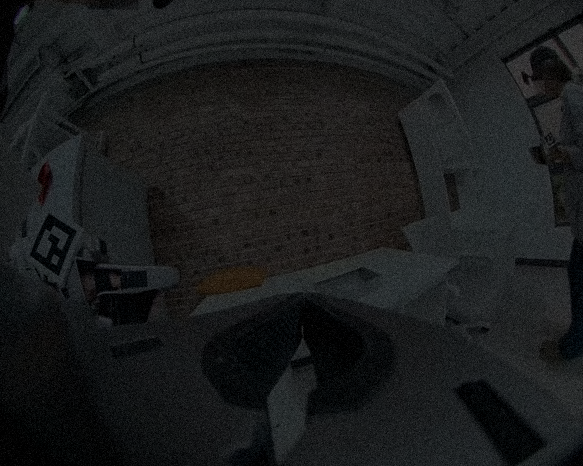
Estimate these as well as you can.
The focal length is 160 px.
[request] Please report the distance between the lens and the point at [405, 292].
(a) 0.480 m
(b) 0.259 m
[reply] a
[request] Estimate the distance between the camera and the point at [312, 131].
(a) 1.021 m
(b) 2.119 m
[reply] a
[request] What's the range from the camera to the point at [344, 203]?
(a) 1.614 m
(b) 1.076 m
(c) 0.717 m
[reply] b
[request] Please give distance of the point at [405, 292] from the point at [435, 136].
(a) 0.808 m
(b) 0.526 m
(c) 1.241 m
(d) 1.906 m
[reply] c
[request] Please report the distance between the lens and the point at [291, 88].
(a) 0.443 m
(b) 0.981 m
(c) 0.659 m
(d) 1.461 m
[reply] b
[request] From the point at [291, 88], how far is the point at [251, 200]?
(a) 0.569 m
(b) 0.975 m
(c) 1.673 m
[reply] b
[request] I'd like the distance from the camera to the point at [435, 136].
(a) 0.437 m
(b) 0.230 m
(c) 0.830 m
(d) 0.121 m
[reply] c
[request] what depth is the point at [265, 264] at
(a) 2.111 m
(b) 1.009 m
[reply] b
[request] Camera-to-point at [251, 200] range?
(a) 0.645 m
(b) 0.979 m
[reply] b
